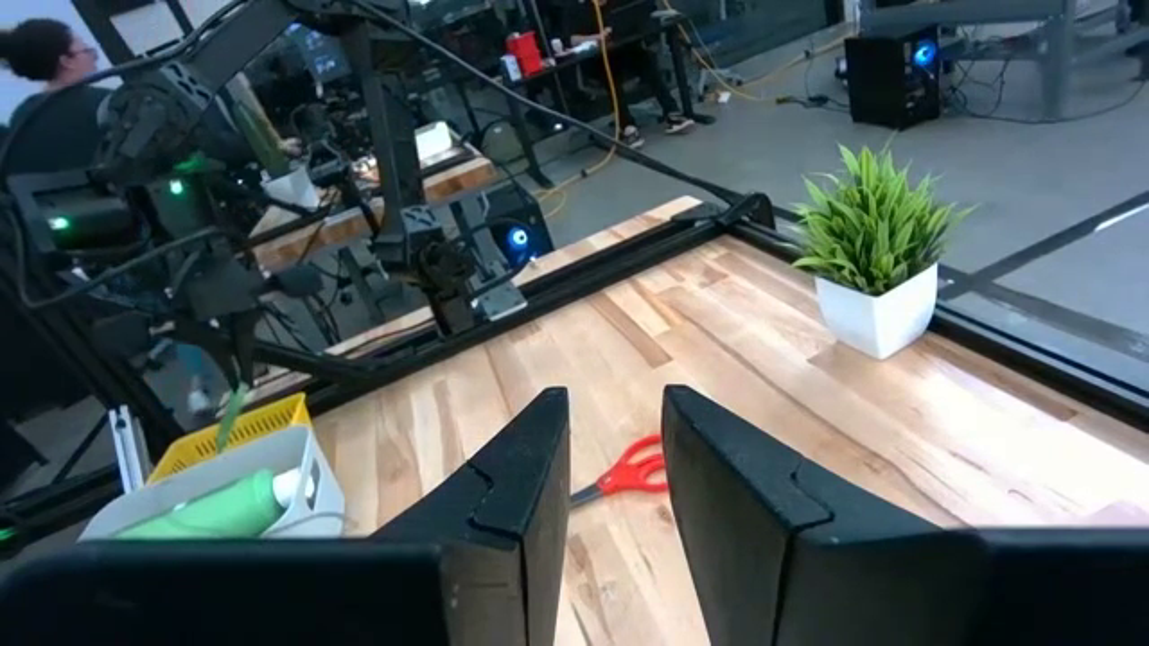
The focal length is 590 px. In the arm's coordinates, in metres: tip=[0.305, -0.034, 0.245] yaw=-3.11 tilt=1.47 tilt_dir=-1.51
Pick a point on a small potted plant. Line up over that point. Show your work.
Small potted plant: pixel (875, 218)
Spot straight below the gripper: below the picture
Error right in the picture ≈ 0.184 m
Error up in the picture ≈ 0.333 m
Picture right, in the arm's axes = (cos(yaw), sin(yaw)) = (cos(-3.11), sin(-3.11)) = (-1.000, -0.032)
Picture up, in the arm's axes = (-sin(yaw), cos(yaw)) = (0.032, -1.000)
Move = error right × picture right + error up × picture up = 0.184 × (-1.000, -0.032) + 0.333 × (0.032, -1.000) = (-0.173, -0.339) m
Goal = tip + move = (0.305, -0.034) + (-0.173, -0.339) = (0.132, -0.373) m
Distance to move = √((-0.173)² + (-0.339)²) = 0.381 m
Lined up already (within 0.02 m)? 0.381 ≥ 0.02, so no
